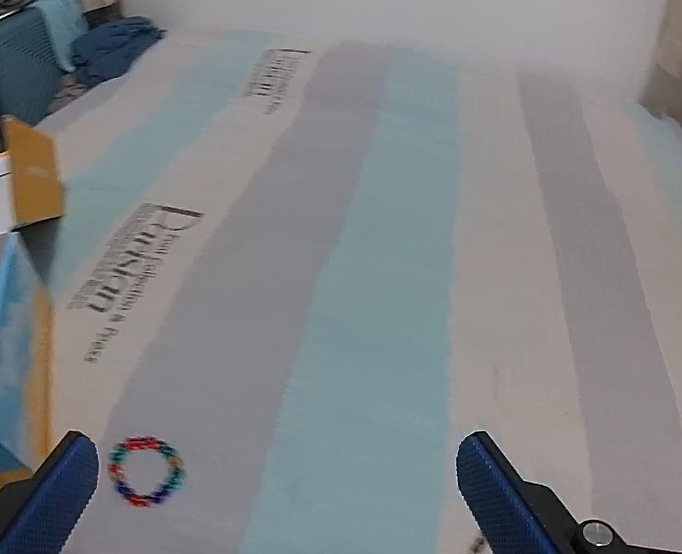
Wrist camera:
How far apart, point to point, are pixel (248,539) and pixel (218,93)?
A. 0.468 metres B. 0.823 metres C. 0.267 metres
B
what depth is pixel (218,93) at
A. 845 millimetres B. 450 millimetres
A
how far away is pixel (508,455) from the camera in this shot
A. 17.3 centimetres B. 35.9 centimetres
B
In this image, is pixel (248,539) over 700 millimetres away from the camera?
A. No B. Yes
A
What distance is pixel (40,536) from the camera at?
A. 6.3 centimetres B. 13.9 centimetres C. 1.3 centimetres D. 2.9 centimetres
A
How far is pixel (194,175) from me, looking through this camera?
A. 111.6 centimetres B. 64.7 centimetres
B
